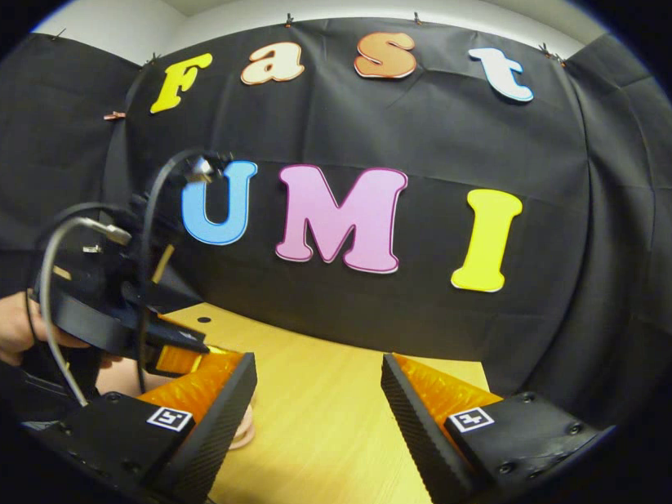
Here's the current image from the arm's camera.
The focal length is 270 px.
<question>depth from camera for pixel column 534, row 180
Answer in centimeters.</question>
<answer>about 56.4 cm</answer>
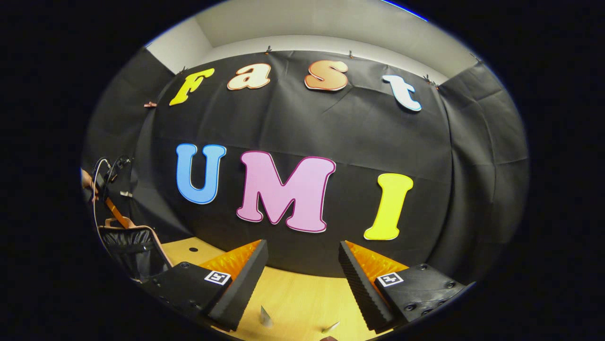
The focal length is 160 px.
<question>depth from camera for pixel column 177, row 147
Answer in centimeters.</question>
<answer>about 55.9 cm</answer>
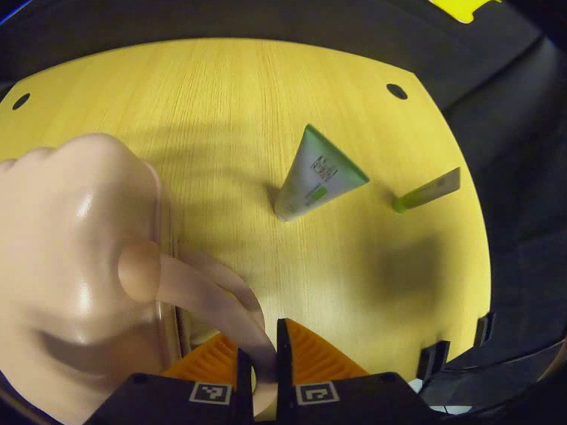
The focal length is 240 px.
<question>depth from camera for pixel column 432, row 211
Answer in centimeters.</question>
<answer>about 34.8 cm</answer>
